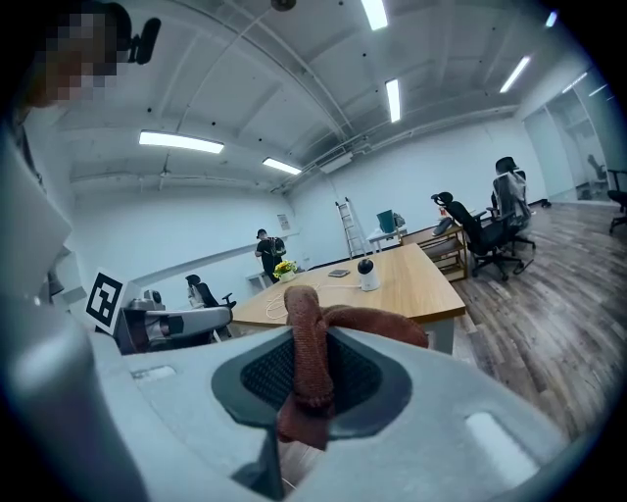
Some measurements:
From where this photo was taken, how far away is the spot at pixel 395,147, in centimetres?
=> 332.7 centimetres
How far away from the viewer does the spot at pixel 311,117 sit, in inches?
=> 98.5 inches
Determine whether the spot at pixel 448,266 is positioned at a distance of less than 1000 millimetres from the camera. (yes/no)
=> No
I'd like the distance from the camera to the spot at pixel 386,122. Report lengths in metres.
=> 2.548 metres
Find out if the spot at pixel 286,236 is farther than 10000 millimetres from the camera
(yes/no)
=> No
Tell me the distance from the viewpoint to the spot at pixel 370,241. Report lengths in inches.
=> 80.7 inches
